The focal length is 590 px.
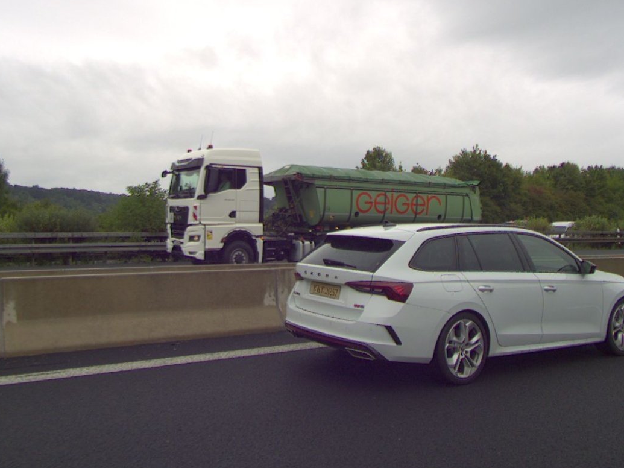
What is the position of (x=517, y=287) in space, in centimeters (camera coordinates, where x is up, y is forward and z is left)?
(-51, 619, -205)

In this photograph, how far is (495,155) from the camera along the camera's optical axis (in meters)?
73.0

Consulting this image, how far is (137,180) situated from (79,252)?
3.82 m

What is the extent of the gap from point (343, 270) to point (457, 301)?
1361 mm

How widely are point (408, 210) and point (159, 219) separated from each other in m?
9.63

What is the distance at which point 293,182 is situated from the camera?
18.3 m

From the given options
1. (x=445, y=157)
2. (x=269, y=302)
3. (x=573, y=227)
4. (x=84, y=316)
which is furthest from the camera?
(x=445, y=157)

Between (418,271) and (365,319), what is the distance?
76 cm

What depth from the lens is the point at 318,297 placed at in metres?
4.82

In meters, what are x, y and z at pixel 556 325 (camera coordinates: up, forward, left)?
(-0.92, 6.56, -2.56)

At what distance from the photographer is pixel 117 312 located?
6.92m

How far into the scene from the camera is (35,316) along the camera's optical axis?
6377 millimetres

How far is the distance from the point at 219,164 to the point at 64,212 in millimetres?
7137

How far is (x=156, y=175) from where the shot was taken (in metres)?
23.2

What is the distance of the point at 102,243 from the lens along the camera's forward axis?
21991 mm

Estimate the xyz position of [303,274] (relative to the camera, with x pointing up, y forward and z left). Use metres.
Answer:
(-0.31, 4.82, 0.08)

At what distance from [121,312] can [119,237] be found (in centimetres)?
1677

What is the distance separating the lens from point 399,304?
523 centimetres

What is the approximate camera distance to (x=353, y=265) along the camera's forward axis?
5.11 metres

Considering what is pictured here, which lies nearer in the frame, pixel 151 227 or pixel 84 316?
pixel 84 316

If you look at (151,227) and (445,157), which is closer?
(151,227)

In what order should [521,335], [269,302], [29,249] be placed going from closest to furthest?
[269,302]
[521,335]
[29,249]

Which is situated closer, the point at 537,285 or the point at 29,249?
the point at 537,285
